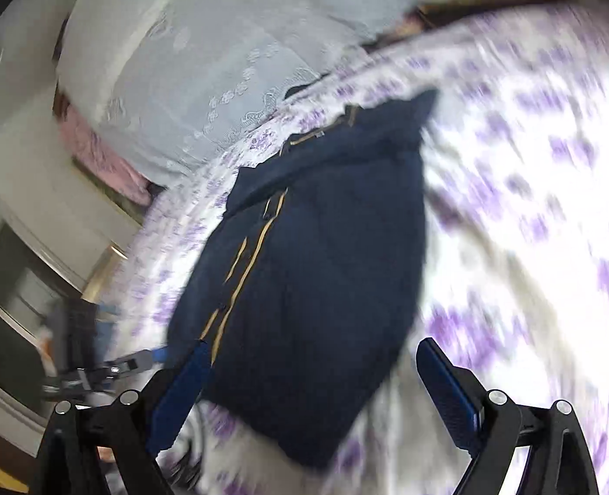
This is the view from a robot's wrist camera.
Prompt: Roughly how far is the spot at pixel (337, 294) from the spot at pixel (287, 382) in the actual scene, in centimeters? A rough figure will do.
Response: 6

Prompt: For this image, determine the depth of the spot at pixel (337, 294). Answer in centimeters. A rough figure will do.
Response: 16

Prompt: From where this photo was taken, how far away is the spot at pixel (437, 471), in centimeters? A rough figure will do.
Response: 7

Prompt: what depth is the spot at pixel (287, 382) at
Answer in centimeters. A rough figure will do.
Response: 15

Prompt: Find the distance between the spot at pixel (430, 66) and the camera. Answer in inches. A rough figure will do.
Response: 13

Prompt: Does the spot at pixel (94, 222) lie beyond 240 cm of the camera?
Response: No.

